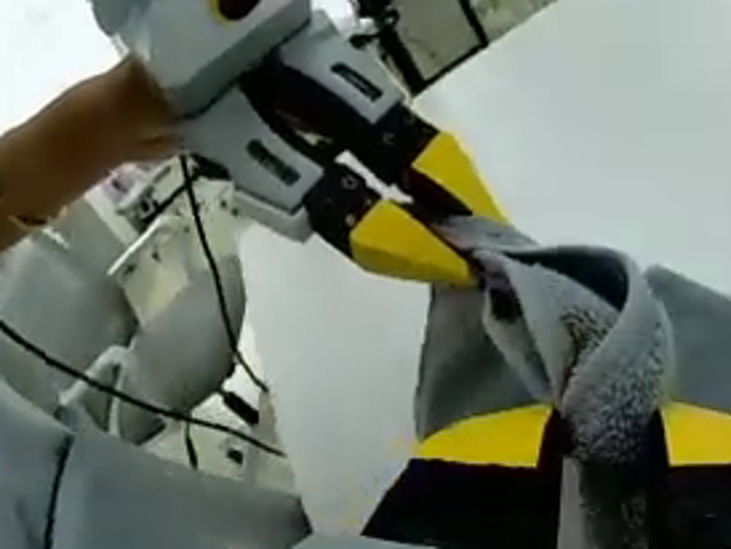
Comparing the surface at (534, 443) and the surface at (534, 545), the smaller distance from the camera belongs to the surface at (534, 545).
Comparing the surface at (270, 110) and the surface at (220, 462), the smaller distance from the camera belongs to the surface at (270, 110).
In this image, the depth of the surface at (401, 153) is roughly 0.22 metres.
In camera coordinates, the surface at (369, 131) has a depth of 0.22 metres.
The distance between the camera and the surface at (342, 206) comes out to 0.21 metres.
